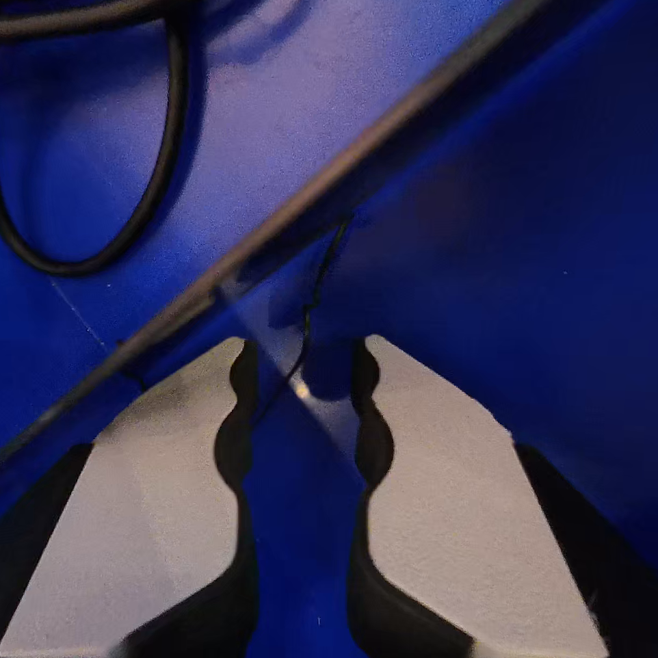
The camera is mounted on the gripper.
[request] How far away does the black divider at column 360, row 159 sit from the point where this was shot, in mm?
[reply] 54 mm
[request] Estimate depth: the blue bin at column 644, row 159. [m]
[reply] 0.118 m
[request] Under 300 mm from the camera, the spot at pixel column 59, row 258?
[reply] Yep
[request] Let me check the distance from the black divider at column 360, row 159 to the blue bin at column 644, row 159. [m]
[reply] 0.089 m
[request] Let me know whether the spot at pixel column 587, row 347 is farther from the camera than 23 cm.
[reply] Nope
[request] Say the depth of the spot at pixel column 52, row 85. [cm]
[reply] 14.9 cm
